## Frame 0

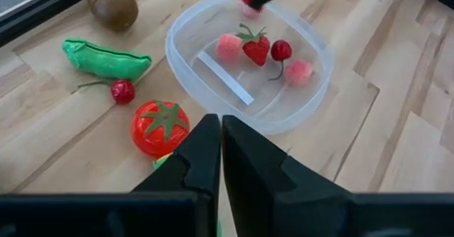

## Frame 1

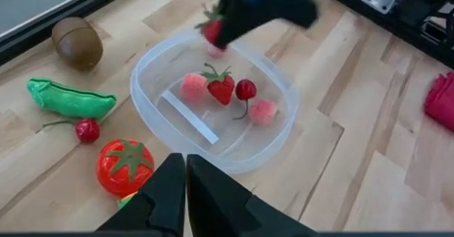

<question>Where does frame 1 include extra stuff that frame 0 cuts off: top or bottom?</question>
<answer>top</answer>
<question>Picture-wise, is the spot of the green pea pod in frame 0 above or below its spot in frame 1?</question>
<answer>above</answer>
